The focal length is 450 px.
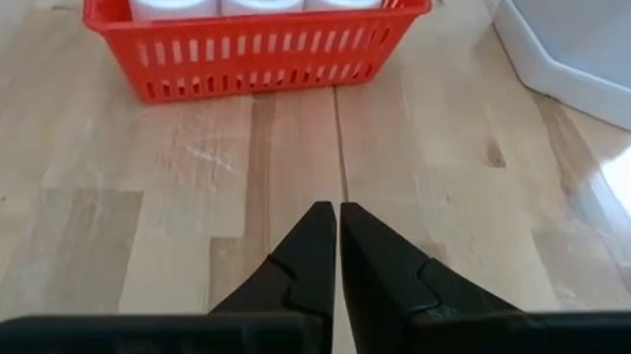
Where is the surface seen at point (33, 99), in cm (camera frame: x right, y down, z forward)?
(-13.9, -3.8, 21.4)

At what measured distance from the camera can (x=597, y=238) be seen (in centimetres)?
21.7

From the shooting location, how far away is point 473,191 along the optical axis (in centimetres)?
22.3

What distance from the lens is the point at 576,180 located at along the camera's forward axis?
9.30 inches

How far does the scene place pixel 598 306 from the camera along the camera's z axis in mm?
196

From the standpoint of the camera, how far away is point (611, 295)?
200mm

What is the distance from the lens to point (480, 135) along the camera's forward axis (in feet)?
0.81

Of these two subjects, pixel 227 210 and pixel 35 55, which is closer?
pixel 227 210

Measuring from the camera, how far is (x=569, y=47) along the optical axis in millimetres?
245

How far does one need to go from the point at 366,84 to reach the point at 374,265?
19.3 cm

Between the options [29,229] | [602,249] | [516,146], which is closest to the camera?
[29,229]

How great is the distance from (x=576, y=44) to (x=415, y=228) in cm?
14.1

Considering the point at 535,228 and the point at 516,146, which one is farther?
the point at 516,146

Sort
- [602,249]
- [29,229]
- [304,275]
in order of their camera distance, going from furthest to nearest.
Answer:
1. [602,249]
2. [29,229]
3. [304,275]

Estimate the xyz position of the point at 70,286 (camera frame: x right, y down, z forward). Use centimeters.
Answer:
(-9.2, 4.1, 16.7)

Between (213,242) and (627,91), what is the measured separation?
232 mm

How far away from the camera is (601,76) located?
0.24 m

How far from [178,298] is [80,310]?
3.4 centimetres

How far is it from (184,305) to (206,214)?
0.130 feet

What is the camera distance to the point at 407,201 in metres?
0.21

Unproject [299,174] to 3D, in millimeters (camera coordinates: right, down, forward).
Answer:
(-8, -1, 212)

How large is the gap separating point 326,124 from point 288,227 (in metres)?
0.07

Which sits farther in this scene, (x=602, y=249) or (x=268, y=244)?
(x=602, y=249)
